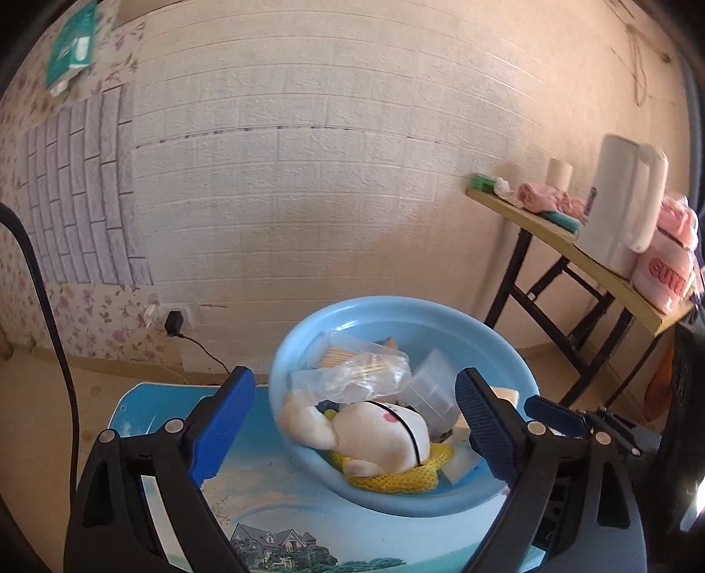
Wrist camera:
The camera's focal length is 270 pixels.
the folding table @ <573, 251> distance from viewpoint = 336 mm
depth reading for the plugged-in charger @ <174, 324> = 654 mm
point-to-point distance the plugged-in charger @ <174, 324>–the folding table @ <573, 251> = 950 mm
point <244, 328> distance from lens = 771 mm
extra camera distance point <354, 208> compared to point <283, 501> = 444 mm
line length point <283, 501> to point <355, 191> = 609 mm
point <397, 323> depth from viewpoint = 330 mm
